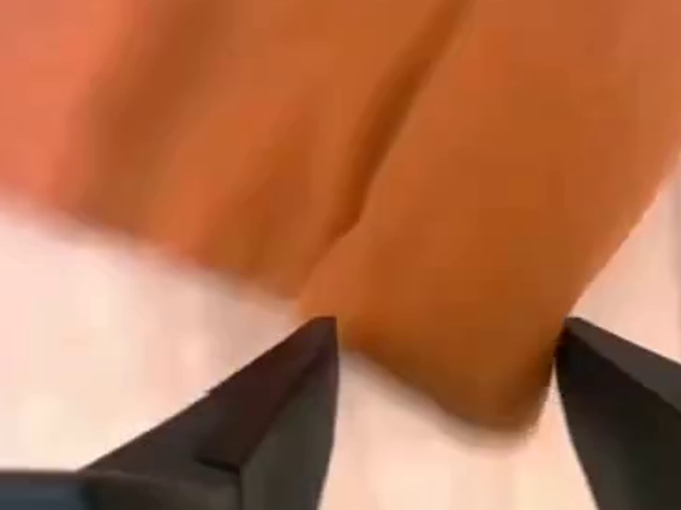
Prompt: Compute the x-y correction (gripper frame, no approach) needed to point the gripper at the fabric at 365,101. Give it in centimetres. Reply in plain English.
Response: Getting the TCP in line with the fabric at 365,101 takes 1.7 centimeters left and 4.0 centimeters up.

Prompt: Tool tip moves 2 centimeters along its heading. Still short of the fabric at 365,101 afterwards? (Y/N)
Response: Y

